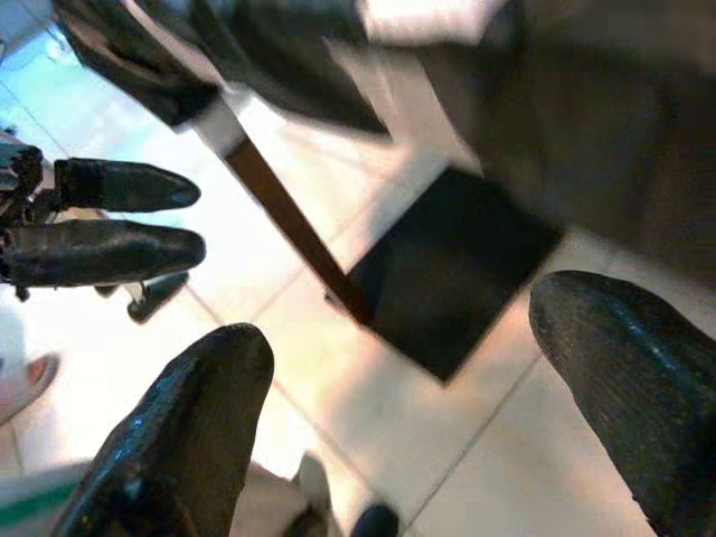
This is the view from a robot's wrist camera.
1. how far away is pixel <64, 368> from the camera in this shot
1039mm
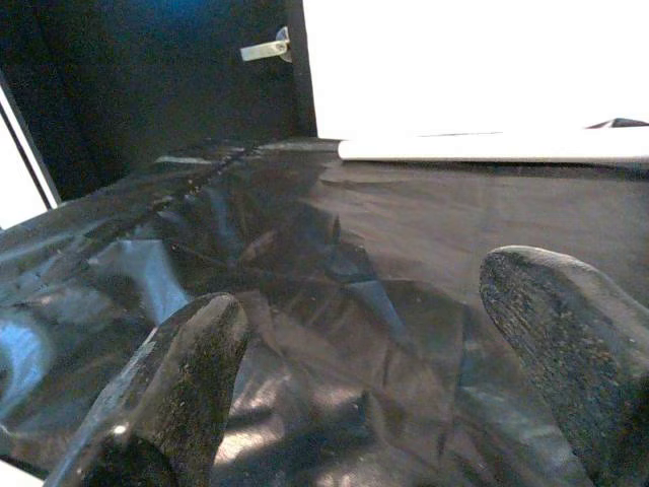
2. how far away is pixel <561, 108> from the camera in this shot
554mm
